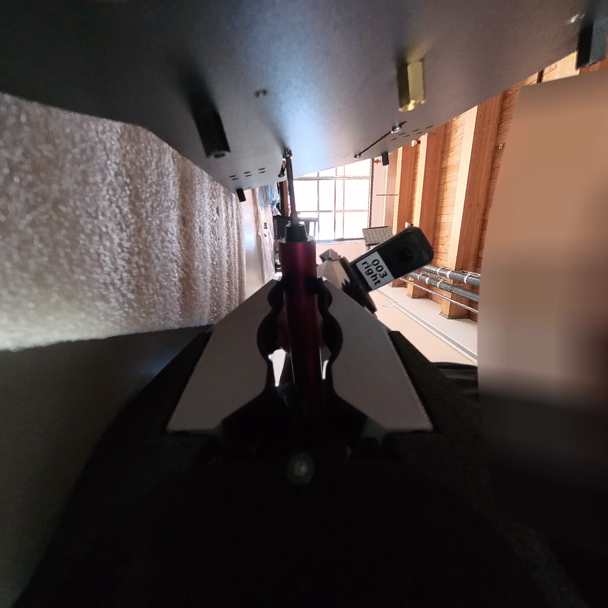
distance camera to the dark metal plate @ (x=296, y=82): 6.5 centimetres
the red screwdriver @ (x=297, y=263) z-depth: 13.7 centimetres
the surface at (x=523, y=35) depth value: 7.2 centimetres
depth order the surface at (x=202, y=247) vs the surface at (x=318, y=112) - farther: the surface at (x=202, y=247)
estimated depth of the surface at (x=368, y=535): 4.3 centimetres
the red screwdriver @ (x=297, y=263) → the dark metal plate @ (x=296, y=82) length: 8.0 centimetres
more remote of the surface at (x=183, y=362) and the surface at (x=447, y=270): the surface at (x=447, y=270)
